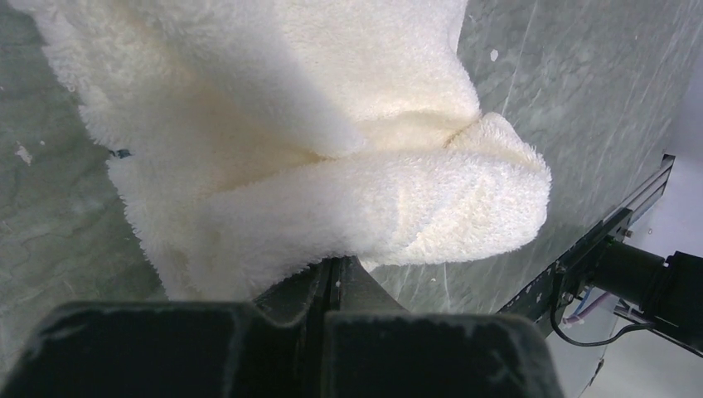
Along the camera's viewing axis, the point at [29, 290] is 102 millimetres out.
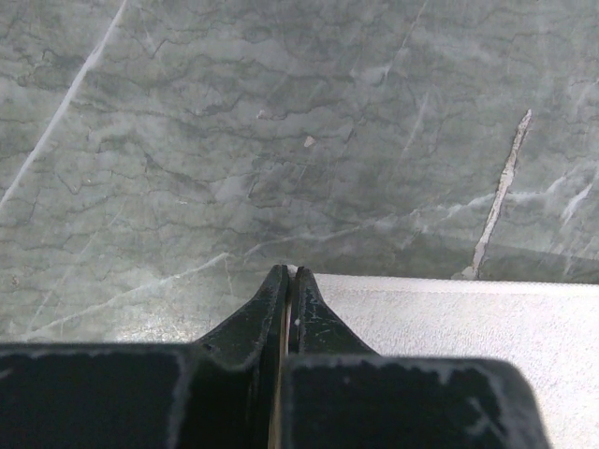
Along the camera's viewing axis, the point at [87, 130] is 160 millimetres out.
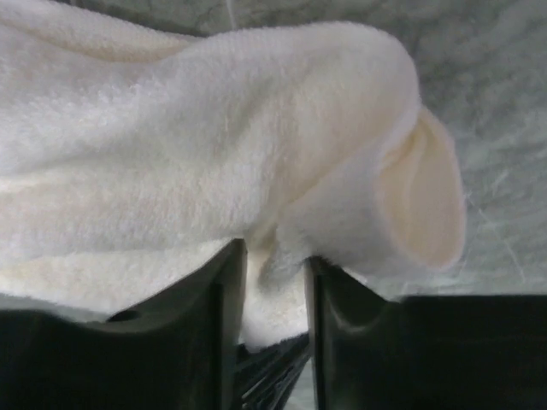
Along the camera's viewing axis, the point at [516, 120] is 114 millimetres out.
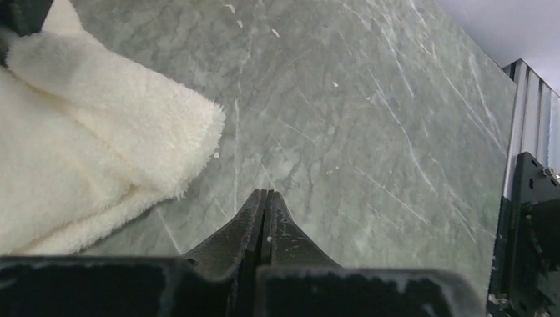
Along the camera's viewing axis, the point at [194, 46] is 257 millimetres out.
